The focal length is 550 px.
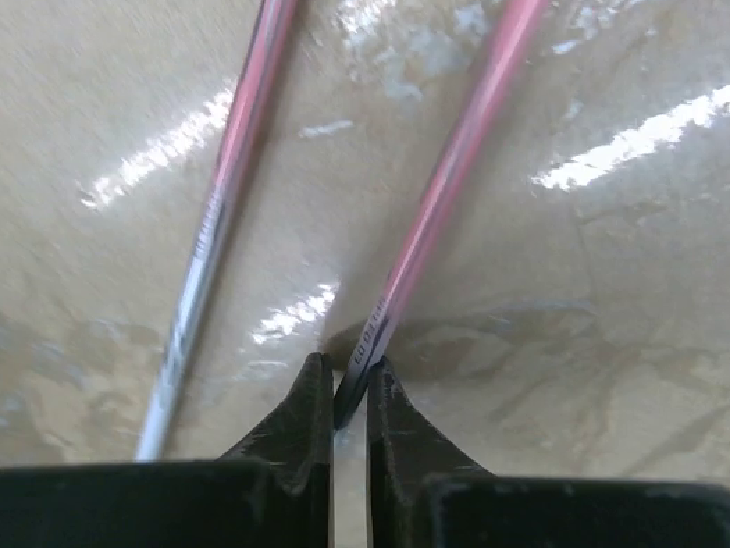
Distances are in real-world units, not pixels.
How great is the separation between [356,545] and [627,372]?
0.339 feet

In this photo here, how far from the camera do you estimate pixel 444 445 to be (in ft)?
0.280

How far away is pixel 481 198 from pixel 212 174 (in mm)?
66

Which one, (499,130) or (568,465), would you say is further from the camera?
(568,465)

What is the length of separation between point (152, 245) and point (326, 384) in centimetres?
6.4

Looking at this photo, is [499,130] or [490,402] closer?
[499,130]

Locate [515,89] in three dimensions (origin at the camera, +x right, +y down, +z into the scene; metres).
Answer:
(0.032, -0.039, 0.119)

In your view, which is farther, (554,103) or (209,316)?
(209,316)

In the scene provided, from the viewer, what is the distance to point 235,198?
13.7cm

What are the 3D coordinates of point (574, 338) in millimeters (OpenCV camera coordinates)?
(53, 17, 138)

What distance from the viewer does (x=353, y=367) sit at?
14.8cm

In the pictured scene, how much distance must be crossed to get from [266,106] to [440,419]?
95mm

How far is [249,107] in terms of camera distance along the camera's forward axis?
0.413ft

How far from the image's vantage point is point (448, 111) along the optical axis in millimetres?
123

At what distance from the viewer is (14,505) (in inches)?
1.23

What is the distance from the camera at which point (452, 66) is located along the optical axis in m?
0.120

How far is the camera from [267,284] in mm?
146

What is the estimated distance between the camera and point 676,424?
0.143 m

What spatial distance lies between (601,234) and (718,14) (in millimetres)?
47

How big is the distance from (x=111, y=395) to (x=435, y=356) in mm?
103

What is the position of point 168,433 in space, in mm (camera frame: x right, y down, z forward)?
(-63, 51, 171)
